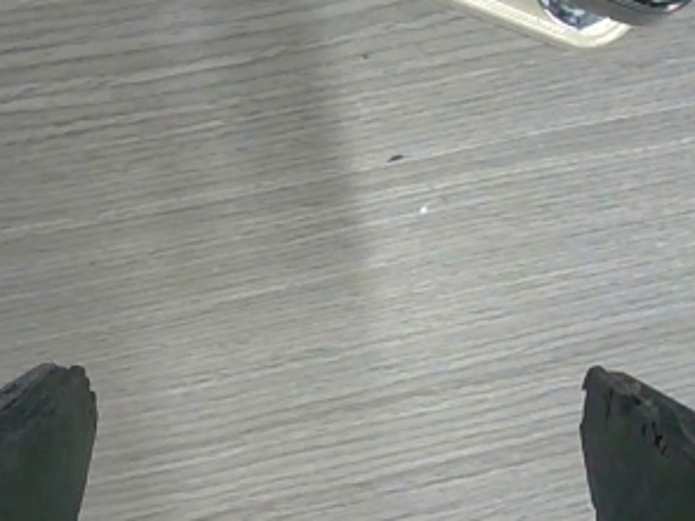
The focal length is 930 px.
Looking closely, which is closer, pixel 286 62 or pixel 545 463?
pixel 286 62

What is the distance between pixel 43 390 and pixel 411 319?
0.16 metres

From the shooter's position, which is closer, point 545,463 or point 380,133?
point 380,133

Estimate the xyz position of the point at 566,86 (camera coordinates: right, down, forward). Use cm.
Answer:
(6.4, -5.1, 27.0)

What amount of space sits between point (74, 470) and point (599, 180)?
0.621 ft

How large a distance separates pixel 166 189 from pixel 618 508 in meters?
0.17

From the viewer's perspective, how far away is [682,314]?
289mm

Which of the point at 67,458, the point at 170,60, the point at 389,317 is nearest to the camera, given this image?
the point at 67,458

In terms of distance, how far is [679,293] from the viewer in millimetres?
288

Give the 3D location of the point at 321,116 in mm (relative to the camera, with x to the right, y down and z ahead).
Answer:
(-7, -41, 263)

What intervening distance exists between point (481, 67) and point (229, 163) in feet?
0.25

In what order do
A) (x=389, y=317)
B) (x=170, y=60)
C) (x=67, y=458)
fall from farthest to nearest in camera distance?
(x=389, y=317), (x=170, y=60), (x=67, y=458)

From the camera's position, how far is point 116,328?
26.7cm

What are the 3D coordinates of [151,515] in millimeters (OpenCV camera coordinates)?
(-59, 77, 280)

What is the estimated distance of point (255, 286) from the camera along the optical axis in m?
0.27

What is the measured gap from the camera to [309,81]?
26.0 centimetres

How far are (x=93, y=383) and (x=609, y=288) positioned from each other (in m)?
0.16

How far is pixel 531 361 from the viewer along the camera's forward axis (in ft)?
0.94

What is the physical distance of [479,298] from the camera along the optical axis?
0.917 ft

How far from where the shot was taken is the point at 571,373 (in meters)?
0.29

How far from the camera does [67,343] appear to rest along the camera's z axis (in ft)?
0.87

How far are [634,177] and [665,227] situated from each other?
19 mm

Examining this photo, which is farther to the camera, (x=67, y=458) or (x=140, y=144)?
(x=140, y=144)
